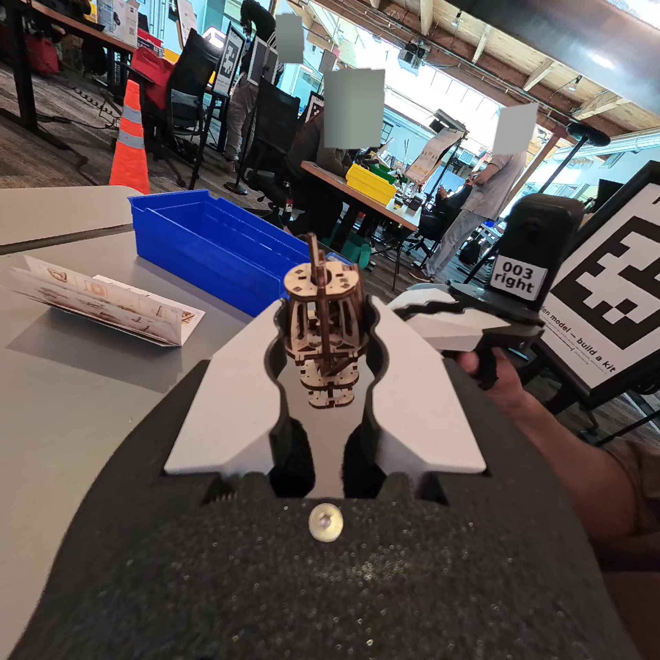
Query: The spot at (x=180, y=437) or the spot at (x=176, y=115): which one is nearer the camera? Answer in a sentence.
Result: Of the spot at (x=180, y=437) and the spot at (x=176, y=115), the camera is closer to the spot at (x=180, y=437).
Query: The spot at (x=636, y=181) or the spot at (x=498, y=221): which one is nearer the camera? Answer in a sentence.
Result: Of the spot at (x=636, y=181) and the spot at (x=498, y=221), the camera is closer to the spot at (x=636, y=181).
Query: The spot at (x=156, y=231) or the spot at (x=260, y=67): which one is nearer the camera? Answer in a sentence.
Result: Of the spot at (x=156, y=231) and the spot at (x=260, y=67), the camera is closer to the spot at (x=156, y=231).
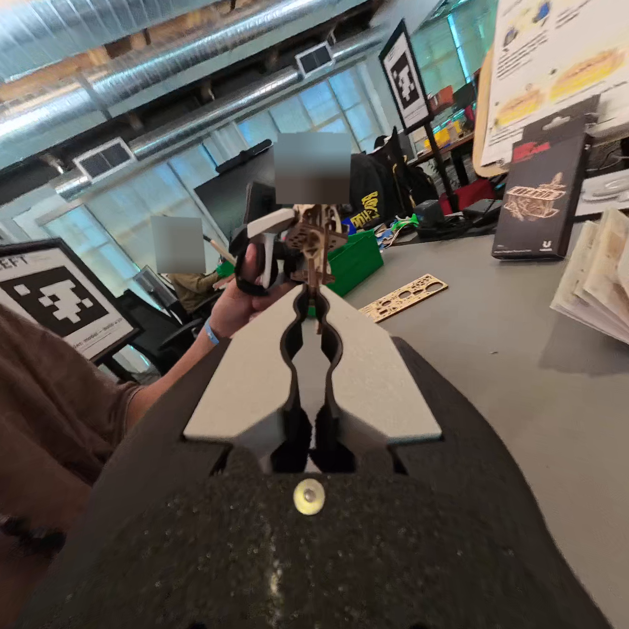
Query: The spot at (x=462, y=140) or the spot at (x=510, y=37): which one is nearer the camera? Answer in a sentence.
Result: Of the spot at (x=462, y=140) and the spot at (x=510, y=37), the camera is closer to the spot at (x=510, y=37).
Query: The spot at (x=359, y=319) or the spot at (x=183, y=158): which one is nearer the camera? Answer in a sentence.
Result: Of the spot at (x=359, y=319) and the spot at (x=183, y=158), the camera is closer to the spot at (x=359, y=319).
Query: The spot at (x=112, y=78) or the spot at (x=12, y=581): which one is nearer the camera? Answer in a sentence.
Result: Of the spot at (x=112, y=78) and the spot at (x=12, y=581), the camera is closer to the spot at (x=12, y=581).
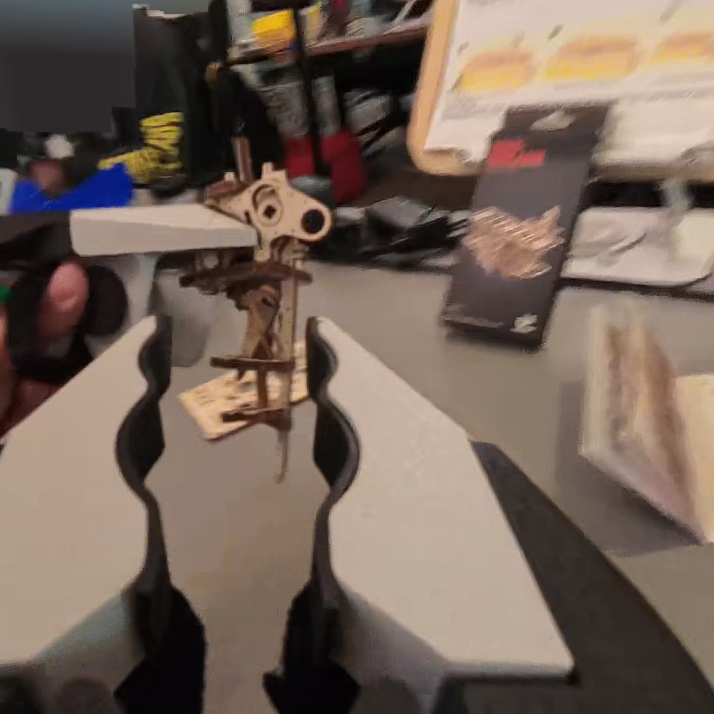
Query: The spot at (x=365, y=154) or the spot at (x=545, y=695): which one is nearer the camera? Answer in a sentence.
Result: Of the spot at (x=365, y=154) and the spot at (x=545, y=695), the camera is closer to the spot at (x=545, y=695).
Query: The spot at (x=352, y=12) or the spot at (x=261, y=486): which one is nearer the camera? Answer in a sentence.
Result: Of the spot at (x=352, y=12) and the spot at (x=261, y=486), the camera is closer to the spot at (x=261, y=486).
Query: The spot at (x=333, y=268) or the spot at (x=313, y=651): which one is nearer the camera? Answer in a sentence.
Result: Of the spot at (x=333, y=268) and the spot at (x=313, y=651), the camera is closer to the spot at (x=313, y=651).
